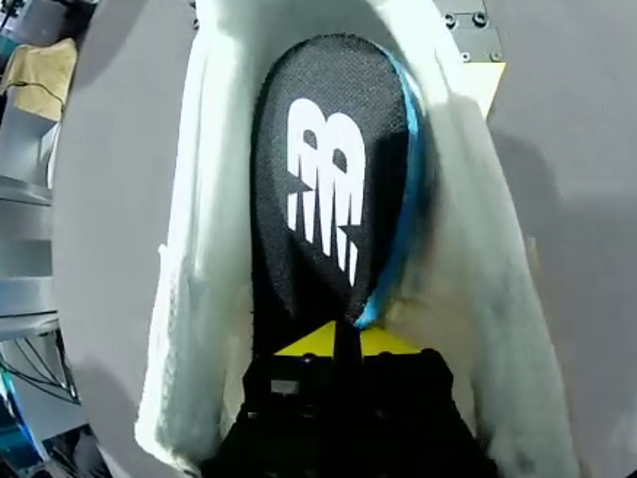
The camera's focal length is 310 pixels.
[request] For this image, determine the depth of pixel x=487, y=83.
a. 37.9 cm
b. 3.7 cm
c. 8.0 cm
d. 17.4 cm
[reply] c.
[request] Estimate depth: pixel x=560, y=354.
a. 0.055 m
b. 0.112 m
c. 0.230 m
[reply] b.
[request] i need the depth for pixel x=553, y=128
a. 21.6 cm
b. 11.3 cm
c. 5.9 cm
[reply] b.
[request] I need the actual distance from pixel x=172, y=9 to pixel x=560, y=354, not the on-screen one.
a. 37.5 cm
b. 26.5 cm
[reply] a.
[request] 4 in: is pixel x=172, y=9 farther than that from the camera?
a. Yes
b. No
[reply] a.
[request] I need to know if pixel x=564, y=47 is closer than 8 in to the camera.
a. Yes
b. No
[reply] a.
